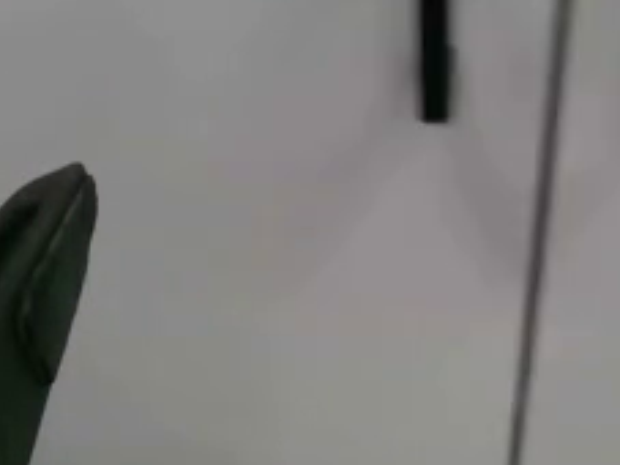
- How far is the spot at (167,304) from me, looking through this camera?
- 38.7 cm.
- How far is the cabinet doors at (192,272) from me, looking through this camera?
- 37.2 cm.
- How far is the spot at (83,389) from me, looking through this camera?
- 43.4 cm.
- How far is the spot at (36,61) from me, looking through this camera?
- 31.9 cm.
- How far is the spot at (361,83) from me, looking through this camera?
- 30.1 cm.
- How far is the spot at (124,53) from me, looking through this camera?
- 31.0 cm.
